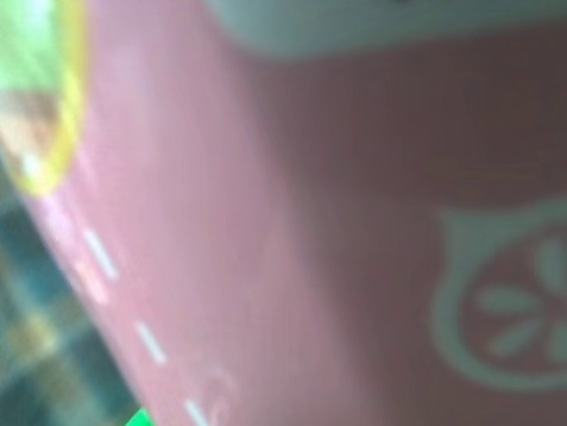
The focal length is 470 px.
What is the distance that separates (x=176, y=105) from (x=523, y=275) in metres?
0.042

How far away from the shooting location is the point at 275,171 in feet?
0.152

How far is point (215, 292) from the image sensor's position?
54mm

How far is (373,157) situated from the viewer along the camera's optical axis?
4.5cm

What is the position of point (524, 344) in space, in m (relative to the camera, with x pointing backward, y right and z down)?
(-0.057, 0.030, 0.017)

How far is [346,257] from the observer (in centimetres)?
4.8

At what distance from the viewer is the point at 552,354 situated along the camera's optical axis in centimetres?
7.0

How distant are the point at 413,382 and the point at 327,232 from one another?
0.071ft

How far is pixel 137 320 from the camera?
6.4cm

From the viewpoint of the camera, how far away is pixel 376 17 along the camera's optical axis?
42 millimetres

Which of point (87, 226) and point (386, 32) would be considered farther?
point (87, 226)

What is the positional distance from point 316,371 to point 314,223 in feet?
0.060

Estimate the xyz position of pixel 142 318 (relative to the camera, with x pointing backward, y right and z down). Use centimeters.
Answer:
(-6.3, -1.9, 1.4)

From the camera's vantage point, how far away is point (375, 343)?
0.051 metres

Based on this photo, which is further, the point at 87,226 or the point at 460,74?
the point at 87,226

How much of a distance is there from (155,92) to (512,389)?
0.186ft

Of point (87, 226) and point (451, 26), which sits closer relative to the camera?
point (451, 26)

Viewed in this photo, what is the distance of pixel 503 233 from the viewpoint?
0.049 m

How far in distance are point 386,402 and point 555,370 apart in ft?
0.145

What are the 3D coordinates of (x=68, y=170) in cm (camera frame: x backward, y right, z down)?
(-6.3, -2.8, -0.6)

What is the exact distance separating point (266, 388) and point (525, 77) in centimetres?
4.4
